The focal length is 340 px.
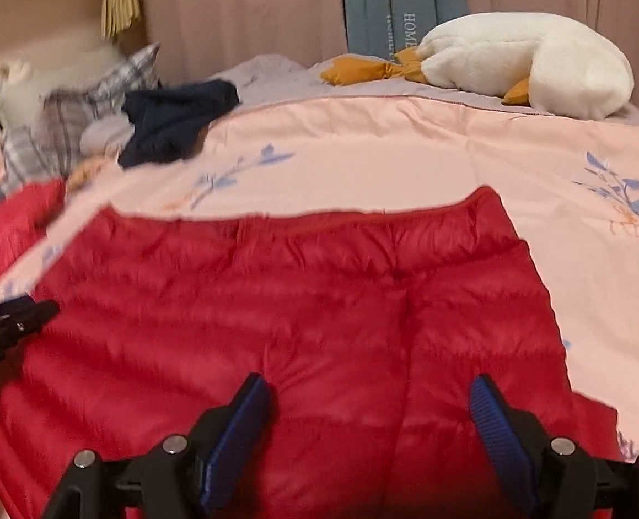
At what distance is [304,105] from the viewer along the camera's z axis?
0.611 metres

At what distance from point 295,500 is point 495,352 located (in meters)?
0.095

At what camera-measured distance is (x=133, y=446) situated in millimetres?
103

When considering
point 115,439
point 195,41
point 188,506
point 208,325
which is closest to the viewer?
point 188,506

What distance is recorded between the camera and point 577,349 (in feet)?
0.545

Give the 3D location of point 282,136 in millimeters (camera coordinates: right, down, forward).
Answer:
(-77, -239, 633)

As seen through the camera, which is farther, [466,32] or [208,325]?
[466,32]

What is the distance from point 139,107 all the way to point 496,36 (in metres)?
0.801

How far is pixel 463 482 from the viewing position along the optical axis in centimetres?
8.1

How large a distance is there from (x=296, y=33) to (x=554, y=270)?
1.361 meters

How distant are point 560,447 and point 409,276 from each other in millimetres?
124

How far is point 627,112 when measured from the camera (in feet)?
1.515

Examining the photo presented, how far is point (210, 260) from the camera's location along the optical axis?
0.680 feet

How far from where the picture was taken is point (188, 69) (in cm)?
134.4

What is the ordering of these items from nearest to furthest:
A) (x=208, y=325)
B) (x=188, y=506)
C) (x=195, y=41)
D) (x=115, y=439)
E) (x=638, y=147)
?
1. (x=188, y=506)
2. (x=115, y=439)
3. (x=208, y=325)
4. (x=638, y=147)
5. (x=195, y=41)

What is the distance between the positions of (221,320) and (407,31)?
1.313 m

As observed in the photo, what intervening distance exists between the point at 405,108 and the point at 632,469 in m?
0.604

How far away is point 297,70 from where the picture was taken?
3.822 feet

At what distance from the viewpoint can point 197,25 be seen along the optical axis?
3.951 feet

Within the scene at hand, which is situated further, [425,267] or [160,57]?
[160,57]

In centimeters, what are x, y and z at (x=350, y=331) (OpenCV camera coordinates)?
(1.3, 3.1, 14.4)

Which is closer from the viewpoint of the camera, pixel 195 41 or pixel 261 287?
pixel 261 287

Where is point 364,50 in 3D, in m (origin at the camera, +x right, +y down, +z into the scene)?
(0.144, -0.818, 1.140)
